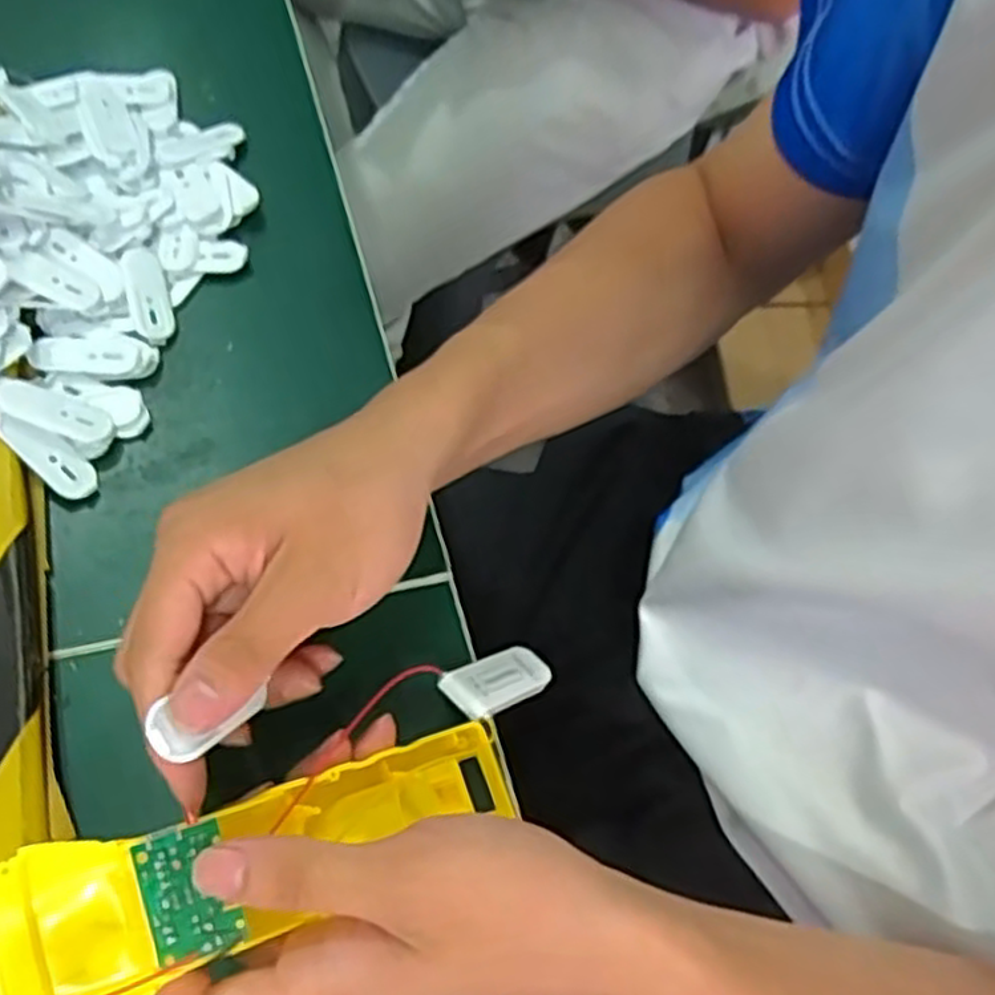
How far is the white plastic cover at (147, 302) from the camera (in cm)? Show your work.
Endpoints: (136, 247), (160, 346)
Actual size ~ 4.7 cm
Size in the image = sqrt((160 - 136)**2 + (346 - 247)**2) = 102 px
Focal length ~ 900 px
Distance from the camera = focal length * actual size / size in the image = 900 * 4.7 / 102 = 41.5 cm
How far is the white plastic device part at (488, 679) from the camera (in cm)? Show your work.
Endpoints: (450, 703), (548, 665)
Actual size ~ 4.0 cm
Size in the image = sqrt((548 - 450)**2 + (703 - 665)**2) = 105 px
Distance from the camera = focal length * actual size / size in the image = 900 * 4.0 / 105 = 34.3 cm
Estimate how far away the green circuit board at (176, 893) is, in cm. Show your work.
Endpoints: (171, 828), (210, 961)
Actual size ~ 3.9 cm
Size in the image = sqrt((210 - 171)**2 + (961 - 828)**2) = 139 px
Distance from the camera = focal length * actual size / size in the image = 900 * 3.9 / 139 = 25.3 cm
